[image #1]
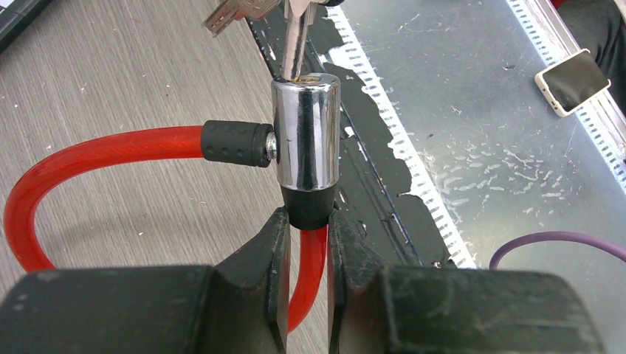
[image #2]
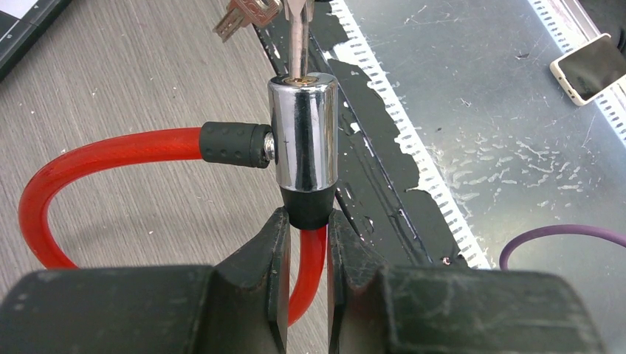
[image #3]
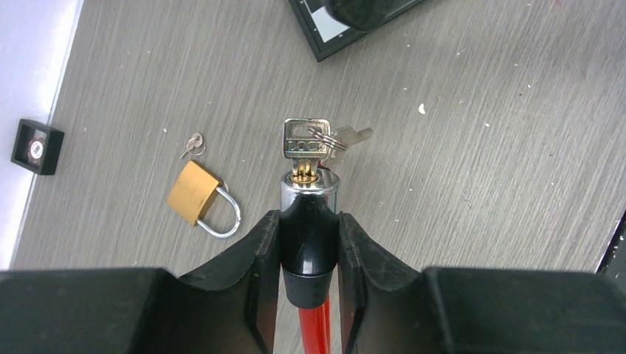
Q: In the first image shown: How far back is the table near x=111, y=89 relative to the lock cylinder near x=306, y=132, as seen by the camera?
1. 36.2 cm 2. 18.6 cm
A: 2. 18.6 cm
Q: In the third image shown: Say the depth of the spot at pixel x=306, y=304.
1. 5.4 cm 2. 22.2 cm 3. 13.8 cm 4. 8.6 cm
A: 3. 13.8 cm
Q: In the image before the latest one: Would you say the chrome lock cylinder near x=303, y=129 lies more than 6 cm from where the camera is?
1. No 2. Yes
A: 2. Yes
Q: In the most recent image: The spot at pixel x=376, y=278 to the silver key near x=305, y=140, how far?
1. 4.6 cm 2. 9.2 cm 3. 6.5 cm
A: 3. 6.5 cm
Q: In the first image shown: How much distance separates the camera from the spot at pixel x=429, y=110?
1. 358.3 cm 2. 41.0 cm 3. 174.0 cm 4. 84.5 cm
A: 2. 41.0 cm
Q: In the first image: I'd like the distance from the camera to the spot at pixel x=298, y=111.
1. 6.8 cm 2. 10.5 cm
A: 2. 10.5 cm
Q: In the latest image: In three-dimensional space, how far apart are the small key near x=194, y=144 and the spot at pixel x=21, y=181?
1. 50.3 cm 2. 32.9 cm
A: 2. 32.9 cm
